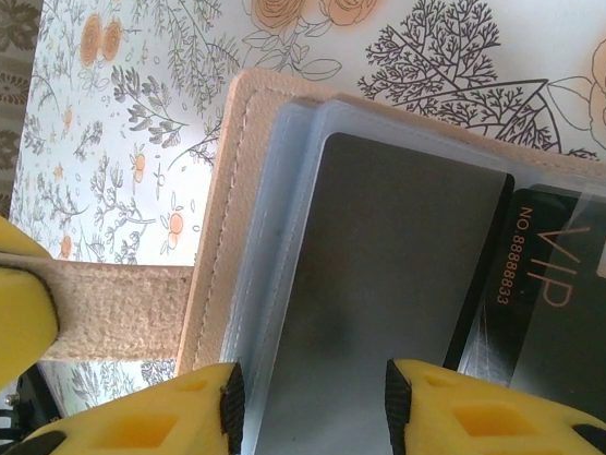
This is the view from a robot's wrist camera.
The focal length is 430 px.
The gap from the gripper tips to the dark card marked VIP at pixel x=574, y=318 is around 6.0 centimetres.
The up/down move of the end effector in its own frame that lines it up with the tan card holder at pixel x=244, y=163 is 4.8 centimetres up.
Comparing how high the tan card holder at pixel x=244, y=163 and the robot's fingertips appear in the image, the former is higher.
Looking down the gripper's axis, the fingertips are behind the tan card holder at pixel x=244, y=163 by 0.6 centimetres.
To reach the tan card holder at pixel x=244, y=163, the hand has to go left.
